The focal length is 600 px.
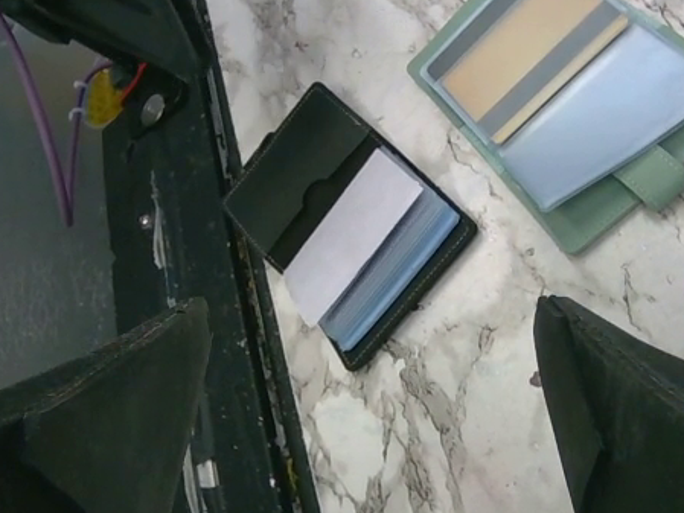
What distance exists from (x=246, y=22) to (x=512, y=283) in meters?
0.324

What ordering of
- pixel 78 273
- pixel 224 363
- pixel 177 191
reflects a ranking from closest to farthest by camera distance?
1. pixel 224 363
2. pixel 177 191
3. pixel 78 273

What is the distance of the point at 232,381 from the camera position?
1.281ft

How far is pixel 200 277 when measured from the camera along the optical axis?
0.436 m

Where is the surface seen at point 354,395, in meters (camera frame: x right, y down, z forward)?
(0.007, 0.075, 0.328)

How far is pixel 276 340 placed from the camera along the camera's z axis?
0.376 m

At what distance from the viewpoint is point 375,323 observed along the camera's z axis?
0.319 metres

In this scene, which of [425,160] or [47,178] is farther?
[47,178]

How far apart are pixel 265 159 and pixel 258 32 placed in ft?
0.444

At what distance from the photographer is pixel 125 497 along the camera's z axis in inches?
4.28

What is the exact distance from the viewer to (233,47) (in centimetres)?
48.3

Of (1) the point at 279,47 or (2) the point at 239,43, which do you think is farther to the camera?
(2) the point at 239,43

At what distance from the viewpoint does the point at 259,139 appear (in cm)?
43.3

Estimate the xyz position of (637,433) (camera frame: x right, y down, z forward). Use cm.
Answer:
(4.5, 2.7, 8.9)

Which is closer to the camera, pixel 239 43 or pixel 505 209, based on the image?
pixel 505 209

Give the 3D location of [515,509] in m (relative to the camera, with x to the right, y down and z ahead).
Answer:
(0.076, 0.111, 0.259)

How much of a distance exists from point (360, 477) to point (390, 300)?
0.304 ft

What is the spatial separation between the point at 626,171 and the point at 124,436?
0.223m

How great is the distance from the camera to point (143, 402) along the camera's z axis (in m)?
0.116

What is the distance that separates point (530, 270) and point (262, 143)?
203 millimetres

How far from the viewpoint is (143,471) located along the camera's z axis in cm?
11.6

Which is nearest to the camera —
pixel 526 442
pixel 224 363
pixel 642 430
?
pixel 642 430

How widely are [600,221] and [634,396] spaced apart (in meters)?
0.188
